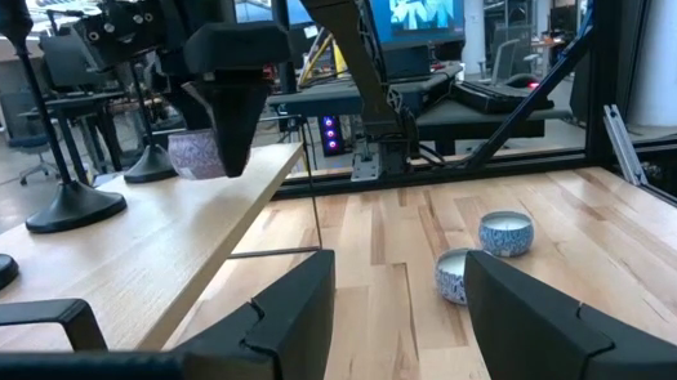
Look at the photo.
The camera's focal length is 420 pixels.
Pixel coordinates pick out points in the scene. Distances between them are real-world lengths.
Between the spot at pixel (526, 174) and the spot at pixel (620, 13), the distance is 29.4 centimetres.
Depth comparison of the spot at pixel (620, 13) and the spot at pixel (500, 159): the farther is the spot at pixel (500, 159).
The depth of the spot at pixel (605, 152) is 71.6 centimetres.
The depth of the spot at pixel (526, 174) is 72.8 centimetres.
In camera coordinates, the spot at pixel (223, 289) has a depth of 52.3 centimetres.
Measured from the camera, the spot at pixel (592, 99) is 69.7 centimetres away.
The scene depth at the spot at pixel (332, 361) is 36.1 centimetres.
